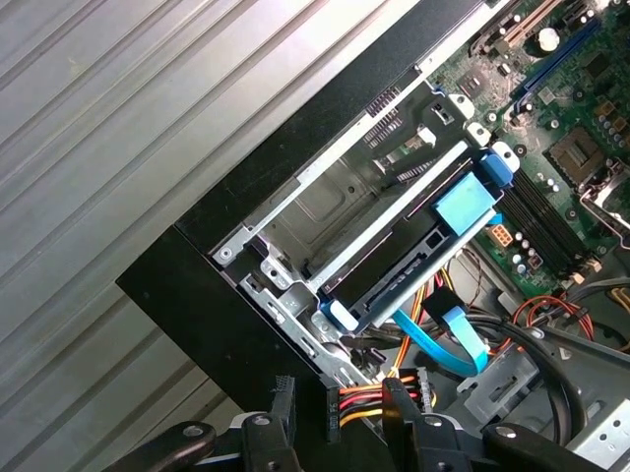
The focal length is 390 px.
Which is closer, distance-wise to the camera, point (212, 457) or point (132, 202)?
point (212, 457)

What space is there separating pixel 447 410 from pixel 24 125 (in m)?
0.433

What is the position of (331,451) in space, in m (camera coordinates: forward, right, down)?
(0.174, 0.007, 0.095)

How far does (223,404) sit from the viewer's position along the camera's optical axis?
1.136 ft

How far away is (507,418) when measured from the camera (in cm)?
34.6

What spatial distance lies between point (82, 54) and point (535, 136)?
1.304ft

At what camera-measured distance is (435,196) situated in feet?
0.639

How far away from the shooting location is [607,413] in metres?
0.200

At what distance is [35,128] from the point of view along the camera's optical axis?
0.324 meters

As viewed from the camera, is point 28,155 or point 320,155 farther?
point 28,155

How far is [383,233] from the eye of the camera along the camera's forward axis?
0.194 m

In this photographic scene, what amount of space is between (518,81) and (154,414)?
0.434m

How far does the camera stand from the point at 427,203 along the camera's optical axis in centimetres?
19.5

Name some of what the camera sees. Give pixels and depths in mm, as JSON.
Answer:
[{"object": "disk", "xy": [393, 273], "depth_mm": 195}]

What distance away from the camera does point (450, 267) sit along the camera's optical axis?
1.145ft

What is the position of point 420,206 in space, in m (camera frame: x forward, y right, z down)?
(0.195, 0.053, -0.017)

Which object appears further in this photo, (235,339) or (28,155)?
(28,155)

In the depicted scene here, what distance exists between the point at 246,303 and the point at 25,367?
0.935 feet
